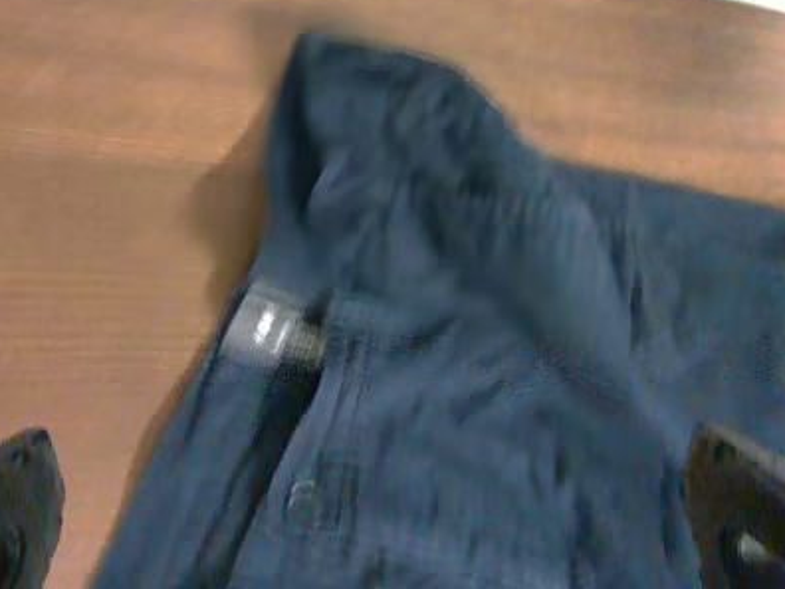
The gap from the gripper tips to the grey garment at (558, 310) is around 0.270 meters.
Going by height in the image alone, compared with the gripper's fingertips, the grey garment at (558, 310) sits higher.
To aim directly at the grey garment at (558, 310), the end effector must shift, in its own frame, down.
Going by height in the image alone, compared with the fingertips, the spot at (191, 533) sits lower.
